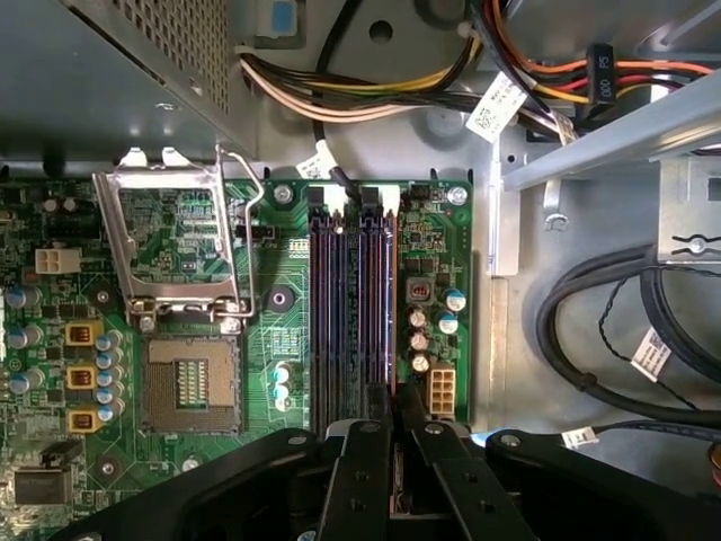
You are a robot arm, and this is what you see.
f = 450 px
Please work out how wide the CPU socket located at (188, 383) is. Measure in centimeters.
about 4 centimeters
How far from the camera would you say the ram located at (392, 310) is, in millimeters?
about 172 millimeters
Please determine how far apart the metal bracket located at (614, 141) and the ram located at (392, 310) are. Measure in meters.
about 0.09 meters
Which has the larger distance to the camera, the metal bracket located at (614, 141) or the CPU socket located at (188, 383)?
the CPU socket
